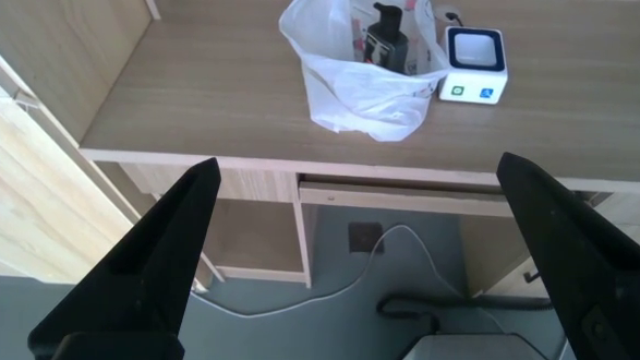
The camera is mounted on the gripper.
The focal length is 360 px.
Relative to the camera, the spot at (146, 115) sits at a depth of 56 centimeters.
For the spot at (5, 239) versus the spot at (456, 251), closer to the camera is the spot at (5, 239).
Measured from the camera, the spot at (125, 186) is 63 centimeters away.
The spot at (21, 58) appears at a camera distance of 42 centimeters.
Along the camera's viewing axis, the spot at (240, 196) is 63 centimeters out.
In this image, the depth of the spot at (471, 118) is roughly 56 centimeters.
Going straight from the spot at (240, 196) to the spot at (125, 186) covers 20 centimeters.
